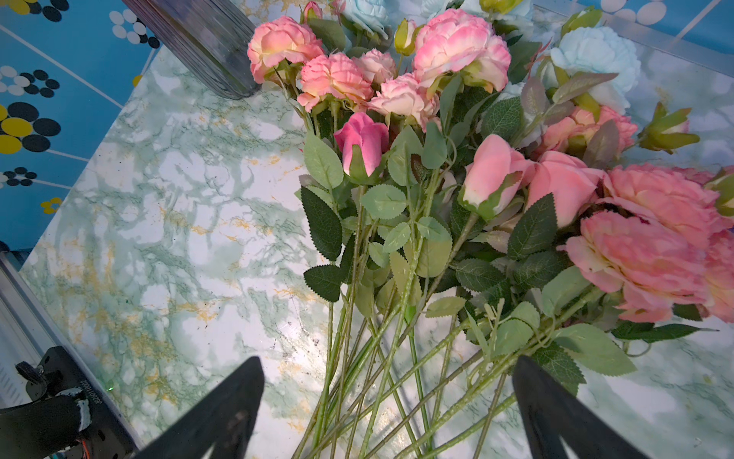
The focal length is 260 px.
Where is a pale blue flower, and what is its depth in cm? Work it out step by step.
Pixel: (592, 50)
Edge pixels: (569, 32), (633, 87)
Size in pixels = √((633 − 569)² + (87 − 32)²) = 84 px
Actual size ≈ 6.2 cm
Depth = focal length × actual size ÷ size in pixels = 260 × 6.2 ÷ 84 = 19.2 cm
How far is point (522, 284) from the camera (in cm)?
22.1
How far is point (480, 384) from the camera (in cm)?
21.6
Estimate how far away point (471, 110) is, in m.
0.227
